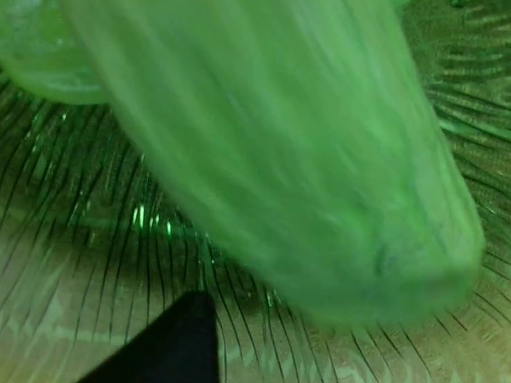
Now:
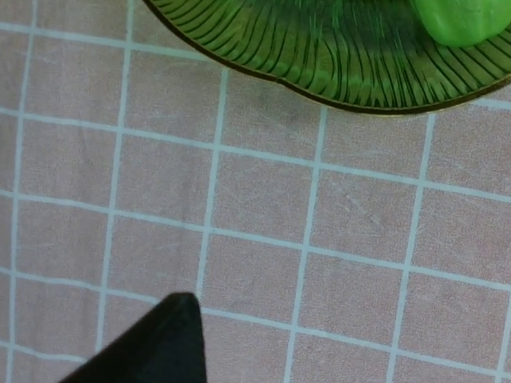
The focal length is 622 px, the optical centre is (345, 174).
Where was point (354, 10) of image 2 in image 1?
[235, 266]
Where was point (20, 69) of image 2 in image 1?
out of view
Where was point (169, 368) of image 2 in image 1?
on the gripper
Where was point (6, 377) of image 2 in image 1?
out of view
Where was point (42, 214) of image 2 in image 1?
out of view
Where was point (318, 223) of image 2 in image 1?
out of view
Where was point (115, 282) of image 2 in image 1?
out of view
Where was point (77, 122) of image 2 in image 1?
out of view
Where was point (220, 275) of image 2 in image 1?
out of view
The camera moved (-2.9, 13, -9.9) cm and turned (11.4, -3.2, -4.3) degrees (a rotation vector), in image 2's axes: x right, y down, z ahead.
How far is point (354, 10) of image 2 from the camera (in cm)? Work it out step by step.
In image 1: (235, 266)
Lens distortion: small
With the camera's turn undone = (235, 266) rotated by (-11.4, 3.2, 4.3) degrees = (254, 389)
Shift in y = 389 - 10 = 379 px
Pixels from centre = 389 - 174 = 215 px
Depth = (focal length × move down - pixels from centre × move ahead) / shift = (622 × 13 - 215 × (-9.9)) / 379 = (8086 - (-2128.5)) / 379 = 10214.5 / 379 = 27.0 cm
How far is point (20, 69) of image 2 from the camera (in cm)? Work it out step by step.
In image 1: out of view, so can't triangulate
Depth ≈ 30.0 cm
